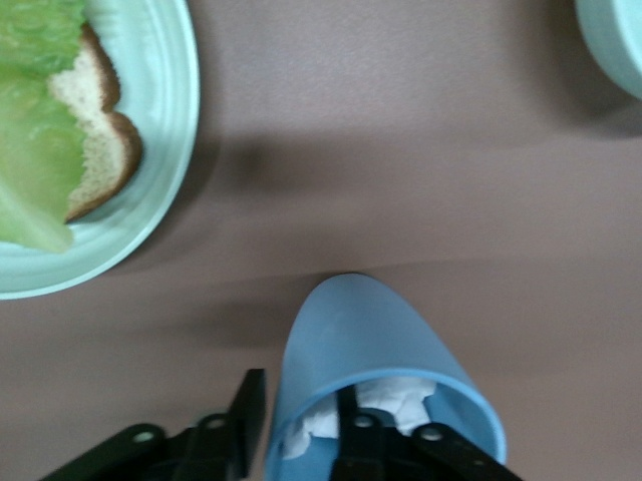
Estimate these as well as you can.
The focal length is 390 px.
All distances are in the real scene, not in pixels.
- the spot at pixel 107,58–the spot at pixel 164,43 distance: 0.03 m
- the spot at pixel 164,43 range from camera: 0.16 m
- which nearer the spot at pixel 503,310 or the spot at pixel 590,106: the spot at pixel 590,106
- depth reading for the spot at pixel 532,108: 0.19 m
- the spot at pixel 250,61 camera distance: 0.18 m
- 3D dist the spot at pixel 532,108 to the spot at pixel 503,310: 0.11 m
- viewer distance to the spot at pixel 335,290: 0.19 m
